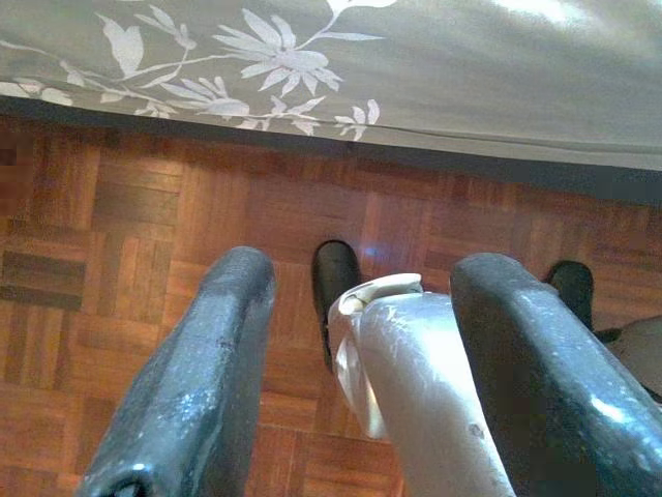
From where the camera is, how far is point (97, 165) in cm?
64.7

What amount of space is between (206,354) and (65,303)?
72.1 cm

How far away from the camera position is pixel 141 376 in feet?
0.199

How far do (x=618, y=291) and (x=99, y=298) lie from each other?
2.690ft

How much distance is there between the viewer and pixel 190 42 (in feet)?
0.971

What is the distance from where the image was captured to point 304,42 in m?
0.282

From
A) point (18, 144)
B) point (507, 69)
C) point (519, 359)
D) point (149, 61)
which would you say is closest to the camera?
point (519, 359)

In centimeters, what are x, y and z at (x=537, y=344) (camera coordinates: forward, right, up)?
(6.5, 3.2, -1.5)

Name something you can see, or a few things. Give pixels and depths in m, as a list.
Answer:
- parquet floor (156, 237): 0.652 m

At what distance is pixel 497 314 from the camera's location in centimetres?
7.8

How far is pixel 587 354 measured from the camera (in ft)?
0.200

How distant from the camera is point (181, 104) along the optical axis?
38.8 centimetres

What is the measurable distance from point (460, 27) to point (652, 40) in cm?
10.9

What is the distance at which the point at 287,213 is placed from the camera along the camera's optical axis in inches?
25.80

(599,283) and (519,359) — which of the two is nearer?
(519,359)

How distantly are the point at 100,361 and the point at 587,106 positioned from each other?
0.715 m

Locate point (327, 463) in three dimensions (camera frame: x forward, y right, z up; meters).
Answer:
(0.674, -0.006, -0.349)

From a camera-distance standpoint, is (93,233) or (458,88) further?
(93,233)
